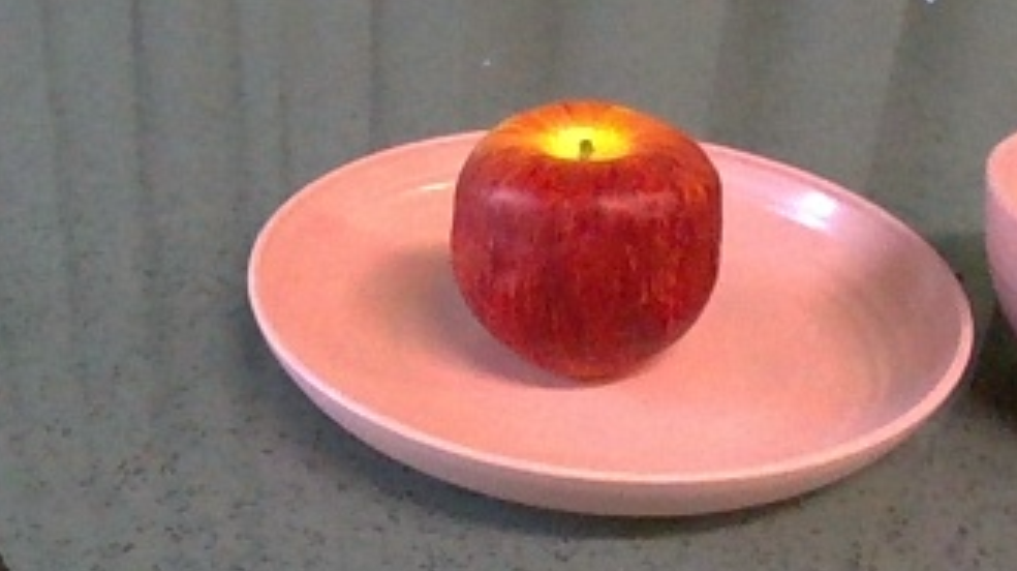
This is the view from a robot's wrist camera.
**Question:** Can I get the width of the apple?
**Answer:** 2.7 inches

**Question:** what depth is the plate at
**Answer:** 12.7 inches

**Question:** Let me know the depth of the apple.
**Answer:** 11.7 inches

